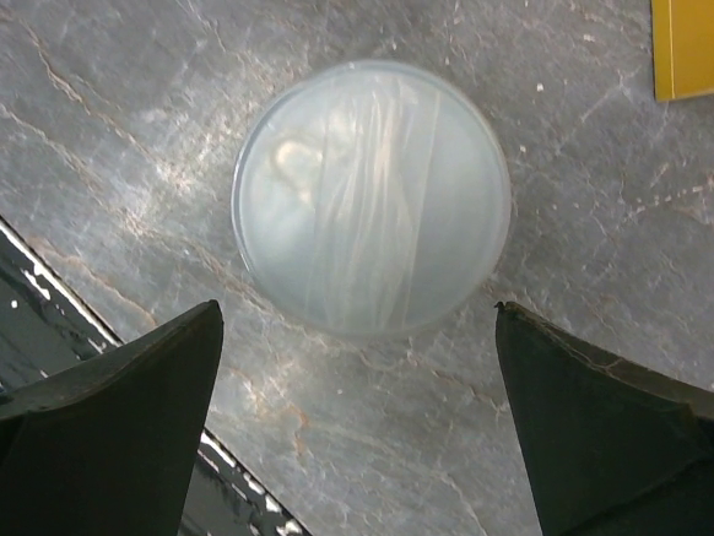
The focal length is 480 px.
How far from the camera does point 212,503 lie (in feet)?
0.793

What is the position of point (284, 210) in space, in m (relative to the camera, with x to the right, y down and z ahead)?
(-0.019, -0.015, 0.127)

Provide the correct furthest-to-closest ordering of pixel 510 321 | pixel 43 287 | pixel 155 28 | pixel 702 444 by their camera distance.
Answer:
pixel 43 287
pixel 155 28
pixel 510 321
pixel 702 444

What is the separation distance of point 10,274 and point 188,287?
0.270 feet

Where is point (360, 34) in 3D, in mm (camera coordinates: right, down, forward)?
(1, -97, 197)

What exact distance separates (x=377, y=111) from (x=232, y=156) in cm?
10.5

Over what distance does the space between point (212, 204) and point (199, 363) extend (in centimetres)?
10.0

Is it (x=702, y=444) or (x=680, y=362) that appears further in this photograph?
(x=680, y=362)

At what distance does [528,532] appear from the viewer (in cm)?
24.2

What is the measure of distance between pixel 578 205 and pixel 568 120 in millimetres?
37

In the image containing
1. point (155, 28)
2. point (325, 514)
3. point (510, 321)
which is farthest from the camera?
point (325, 514)

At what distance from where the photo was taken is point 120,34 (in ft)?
0.656

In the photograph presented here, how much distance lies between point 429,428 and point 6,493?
0.195 m

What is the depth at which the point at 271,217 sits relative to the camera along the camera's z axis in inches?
5.02

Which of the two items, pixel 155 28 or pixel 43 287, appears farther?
pixel 43 287

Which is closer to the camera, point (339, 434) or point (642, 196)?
point (642, 196)

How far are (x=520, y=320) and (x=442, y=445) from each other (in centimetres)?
12.8

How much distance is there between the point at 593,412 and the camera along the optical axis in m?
0.088

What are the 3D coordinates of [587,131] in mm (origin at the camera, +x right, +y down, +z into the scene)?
(99, -58, 202)

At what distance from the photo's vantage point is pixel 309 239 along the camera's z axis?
0.128 metres

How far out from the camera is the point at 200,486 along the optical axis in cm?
24.0

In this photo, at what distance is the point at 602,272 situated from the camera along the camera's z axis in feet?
0.703

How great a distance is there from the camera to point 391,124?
12.2cm
